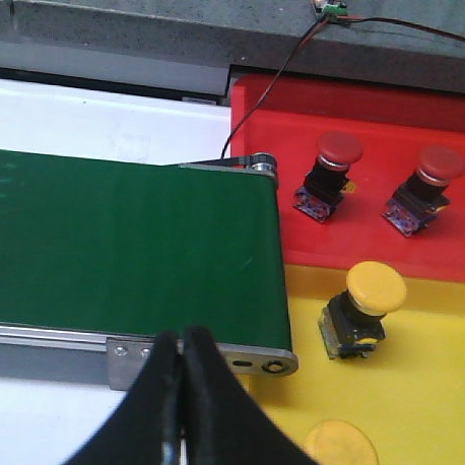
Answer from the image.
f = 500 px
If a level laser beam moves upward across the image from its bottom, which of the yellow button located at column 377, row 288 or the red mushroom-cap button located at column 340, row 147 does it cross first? the yellow button
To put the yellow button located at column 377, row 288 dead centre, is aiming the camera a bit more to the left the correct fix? no
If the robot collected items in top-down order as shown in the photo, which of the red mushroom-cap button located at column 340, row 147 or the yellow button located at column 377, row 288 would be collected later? the yellow button
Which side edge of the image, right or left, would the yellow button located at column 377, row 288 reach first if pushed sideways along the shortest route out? right
